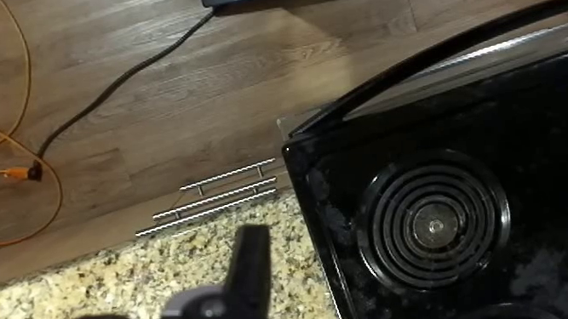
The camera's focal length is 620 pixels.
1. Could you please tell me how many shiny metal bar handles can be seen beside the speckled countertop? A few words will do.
Three bar handles
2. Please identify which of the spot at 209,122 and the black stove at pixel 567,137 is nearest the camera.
The black stove at pixel 567,137
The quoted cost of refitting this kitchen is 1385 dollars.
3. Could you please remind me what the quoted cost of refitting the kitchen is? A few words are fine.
1385 dollars
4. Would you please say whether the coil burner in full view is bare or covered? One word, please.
Bare
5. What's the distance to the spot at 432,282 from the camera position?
700 millimeters
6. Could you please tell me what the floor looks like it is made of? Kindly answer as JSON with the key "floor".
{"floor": "wood"}
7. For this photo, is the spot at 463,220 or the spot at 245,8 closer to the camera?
The spot at 463,220
